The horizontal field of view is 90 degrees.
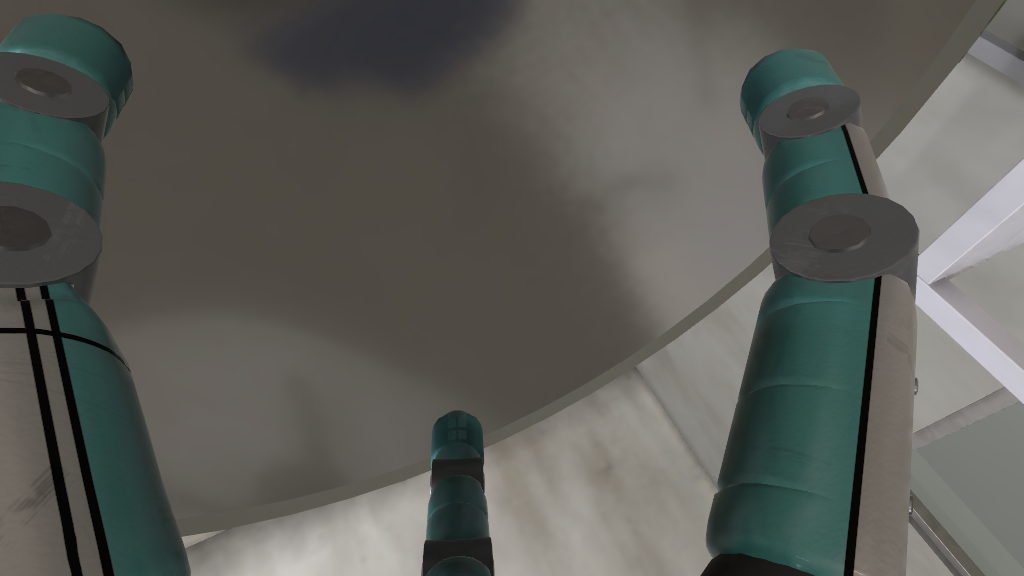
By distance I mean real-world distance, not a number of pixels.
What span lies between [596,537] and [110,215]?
8.296 ft

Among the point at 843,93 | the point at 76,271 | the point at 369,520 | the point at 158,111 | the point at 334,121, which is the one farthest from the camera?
the point at 369,520

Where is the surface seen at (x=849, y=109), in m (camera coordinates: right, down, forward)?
(0.058, -0.031, 0.088)

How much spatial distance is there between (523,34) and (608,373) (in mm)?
283

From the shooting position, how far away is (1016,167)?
1.541 feet

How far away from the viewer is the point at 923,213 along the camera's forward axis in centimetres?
119.1

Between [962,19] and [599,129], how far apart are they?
201mm

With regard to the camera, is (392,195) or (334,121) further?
(334,121)

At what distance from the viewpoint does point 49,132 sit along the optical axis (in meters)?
0.073

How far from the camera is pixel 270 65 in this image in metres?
0.498

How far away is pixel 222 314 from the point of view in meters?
0.296

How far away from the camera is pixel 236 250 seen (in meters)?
0.335

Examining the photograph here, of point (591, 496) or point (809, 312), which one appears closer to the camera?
point (809, 312)

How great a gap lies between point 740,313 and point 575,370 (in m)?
1.794

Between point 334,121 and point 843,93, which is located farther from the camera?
point 334,121

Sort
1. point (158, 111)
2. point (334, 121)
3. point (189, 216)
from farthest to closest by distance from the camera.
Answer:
point (334, 121), point (158, 111), point (189, 216)

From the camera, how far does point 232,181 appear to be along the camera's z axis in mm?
376

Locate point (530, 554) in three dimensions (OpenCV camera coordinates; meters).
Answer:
(0.085, 1.227, 2.373)

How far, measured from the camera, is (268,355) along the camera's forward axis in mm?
296

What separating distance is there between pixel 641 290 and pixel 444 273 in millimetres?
138

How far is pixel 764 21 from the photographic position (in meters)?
0.256

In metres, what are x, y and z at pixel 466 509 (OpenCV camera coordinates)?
(-0.013, 0.062, 0.145)

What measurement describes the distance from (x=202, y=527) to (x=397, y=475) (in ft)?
0.307
